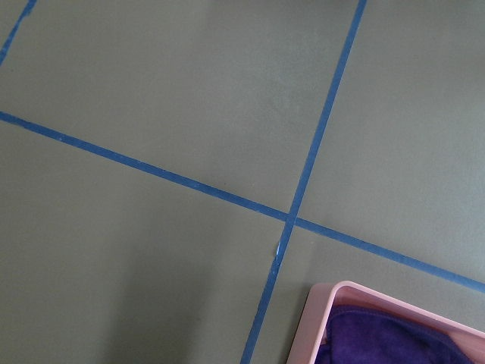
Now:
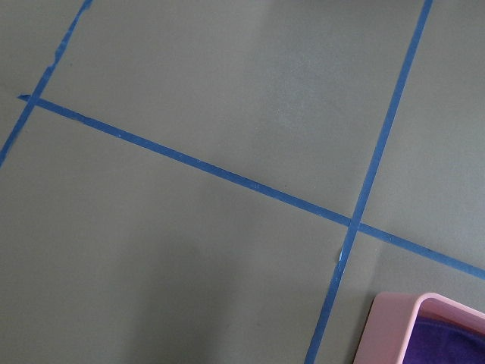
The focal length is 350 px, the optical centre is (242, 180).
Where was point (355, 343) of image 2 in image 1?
[291, 333]
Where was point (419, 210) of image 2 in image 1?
[353, 203]
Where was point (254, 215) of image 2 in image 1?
[193, 213]
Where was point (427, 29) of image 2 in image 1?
[361, 29]
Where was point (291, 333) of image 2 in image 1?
[230, 326]
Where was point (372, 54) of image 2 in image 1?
[308, 54]
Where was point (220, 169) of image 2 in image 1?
[160, 169]
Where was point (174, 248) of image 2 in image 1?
[115, 248]
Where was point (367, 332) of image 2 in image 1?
[301, 322]
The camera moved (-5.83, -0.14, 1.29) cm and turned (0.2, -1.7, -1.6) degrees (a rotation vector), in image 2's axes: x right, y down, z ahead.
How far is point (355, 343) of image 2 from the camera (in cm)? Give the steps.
In image 1: (291, 333)
Lens distortion: small
Corrected for the turn = (291, 333) rotated by (-0.2, 1.7, 1.6) degrees = (297, 337)
Disparity in x = 297 - 355 = -58 px
Pixels from centre = 297 - 242 = 55 px
Depth = (focal length * move right - pixels from centre * move ahead) / disparity = (350 * (-5.83) - 55 * 1.29) / (-58) = (-2040.5 - 70.95) / (-58) = -2111.45 / (-58) = 36.4 cm
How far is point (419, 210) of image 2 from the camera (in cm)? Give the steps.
In image 1: (353, 203)
Lens distortion: small
Corrected for the turn = (353, 203) rotated by (-0.2, 1.7, 1.6) degrees = (364, 208)
Disparity in x = 364 - 419 = -55 px
Pixels from centre = 364 - 242 = 122 px
Depth = (focal length * move right - pixels from centre * move ahead) / disparity = (350 * (-5.83) - 122 * 1.29) / (-55) = (-2040.5 - 157.38) / (-55) = -2197.88 / (-55) = 40.0 cm
